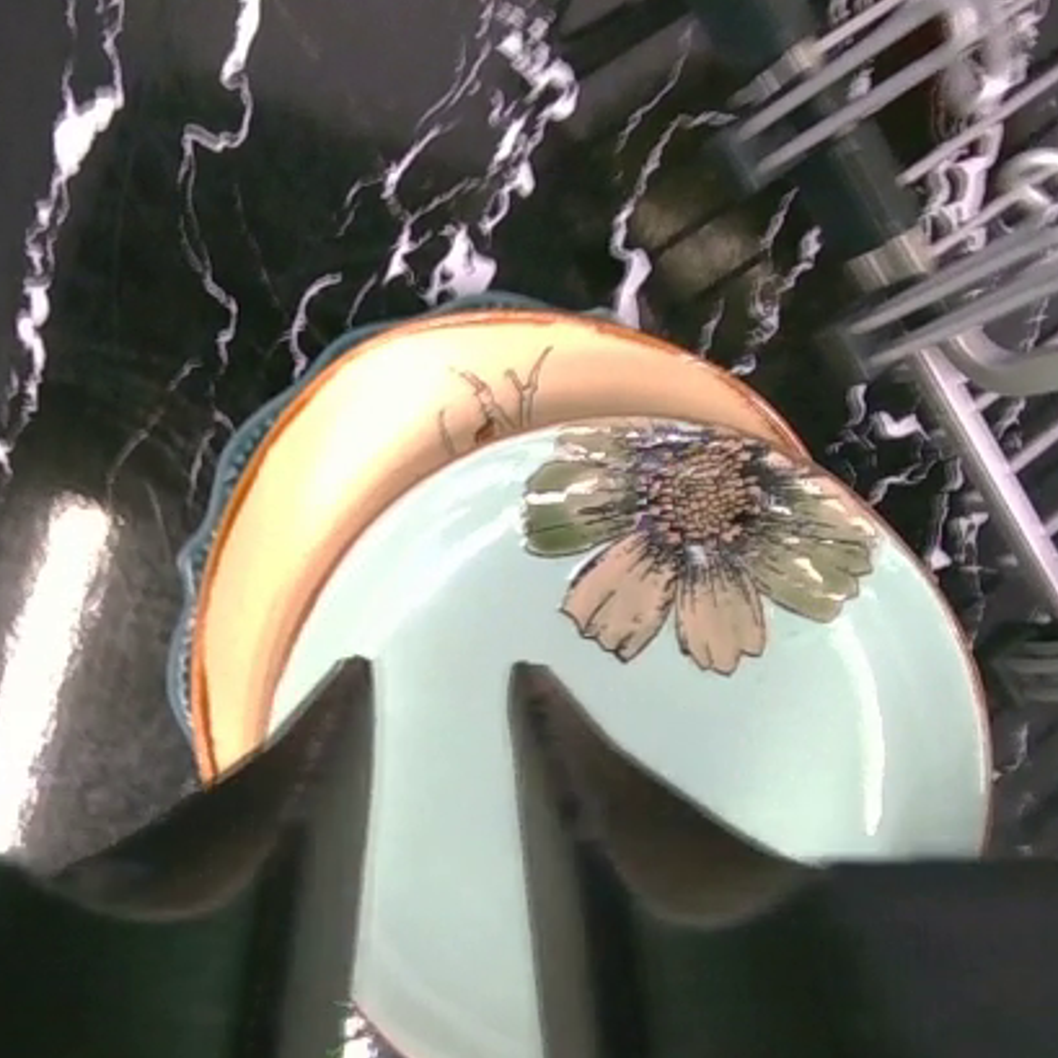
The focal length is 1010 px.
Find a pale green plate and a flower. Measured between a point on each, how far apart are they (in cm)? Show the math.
Pale green plate: pixel (836, 746), depth ≈ 28.9 cm
Flower: pixel (710, 521), depth ≈ 29.2 cm
Gap across the image ≈ 7.4 cm
Depth gap = 29.2 - 28.9 = 0.3 cm
Straight-line distance = √(gap across the image² + depth gap²) = √(7.4² + 0.3²) = 7.4 cm
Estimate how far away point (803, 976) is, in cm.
3.2
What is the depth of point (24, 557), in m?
0.299
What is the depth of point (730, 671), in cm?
29.7
